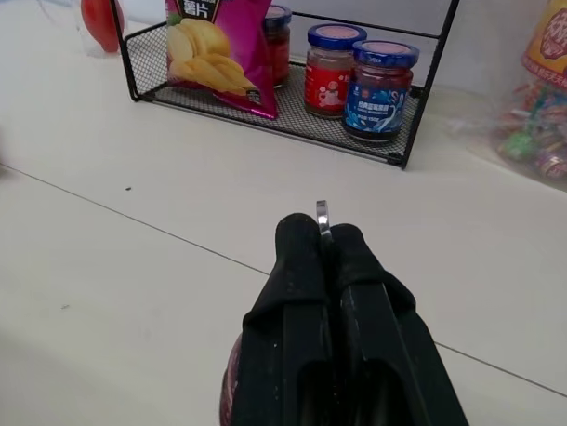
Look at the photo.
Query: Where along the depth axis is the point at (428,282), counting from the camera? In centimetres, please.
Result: The camera is separated from the point at (428,282) by 24.6 cm.
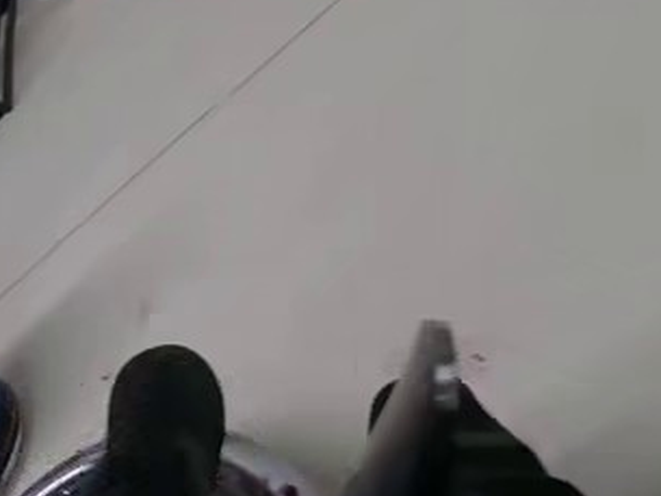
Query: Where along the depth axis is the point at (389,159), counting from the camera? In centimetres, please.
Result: The camera is separated from the point at (389,159) by 23.8 cm.
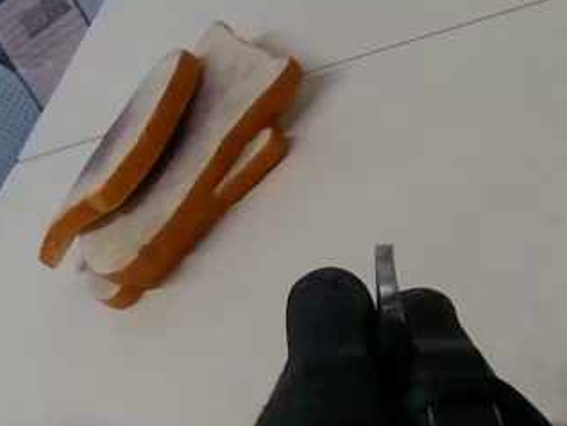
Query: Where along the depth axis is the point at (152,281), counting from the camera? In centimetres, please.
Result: The camera is separated from the point at (152,281) by 34.7 cm.
